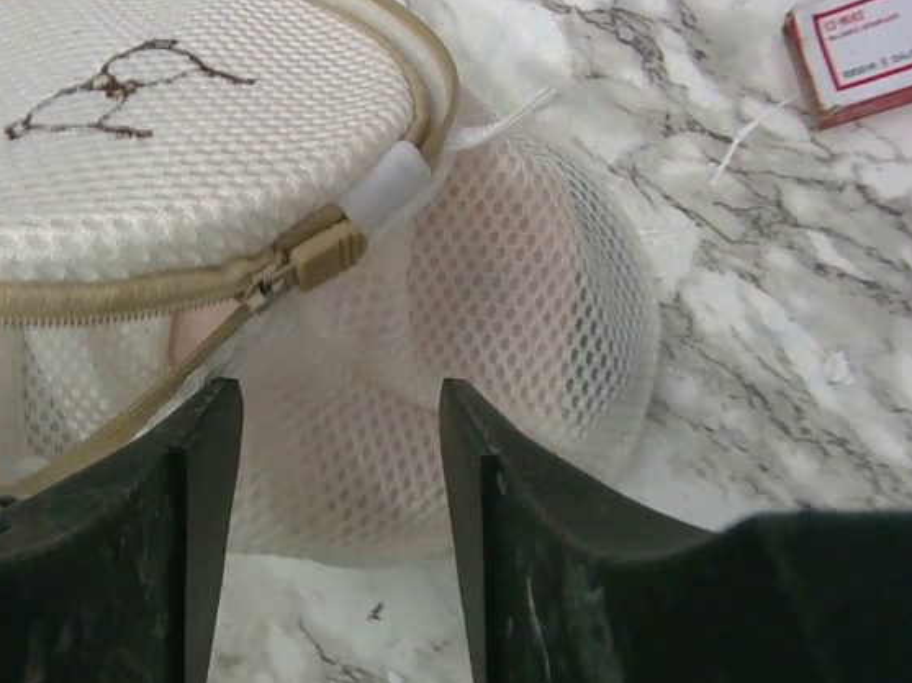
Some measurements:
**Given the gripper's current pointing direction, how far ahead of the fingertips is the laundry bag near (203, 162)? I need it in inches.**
1.1 in

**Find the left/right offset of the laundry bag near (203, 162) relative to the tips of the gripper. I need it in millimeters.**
25 mm left

